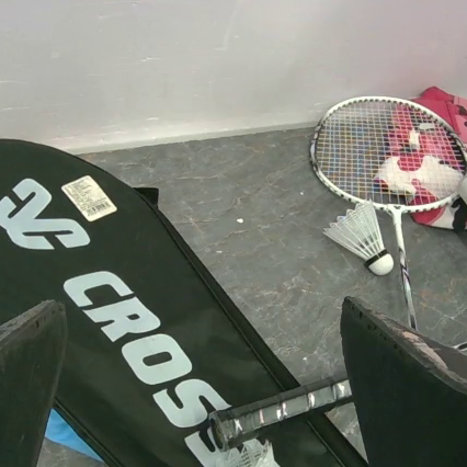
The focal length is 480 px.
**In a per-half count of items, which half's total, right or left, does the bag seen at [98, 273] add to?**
left

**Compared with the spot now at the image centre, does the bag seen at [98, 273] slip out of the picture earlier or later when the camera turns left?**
later

